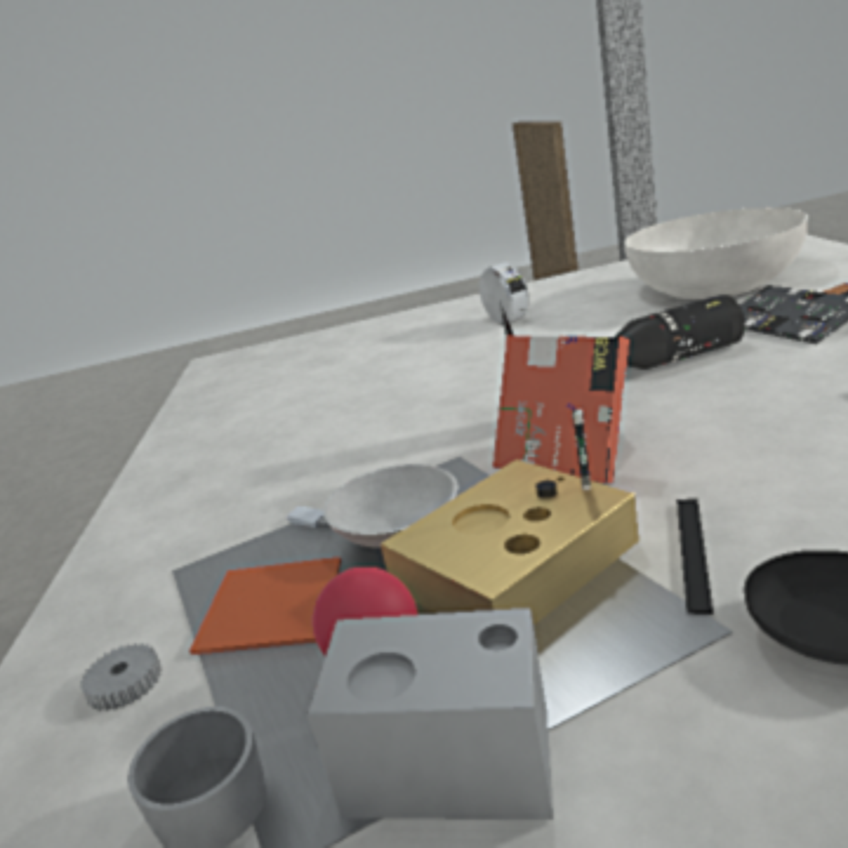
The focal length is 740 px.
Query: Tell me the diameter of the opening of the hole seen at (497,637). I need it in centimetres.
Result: 2.0
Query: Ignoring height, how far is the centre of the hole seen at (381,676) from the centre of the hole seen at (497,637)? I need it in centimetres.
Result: 6.2
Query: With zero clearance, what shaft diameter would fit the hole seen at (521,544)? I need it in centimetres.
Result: 2.4
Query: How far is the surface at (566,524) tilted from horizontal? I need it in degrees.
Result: 1
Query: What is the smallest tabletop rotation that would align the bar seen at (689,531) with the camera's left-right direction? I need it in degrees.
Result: 76
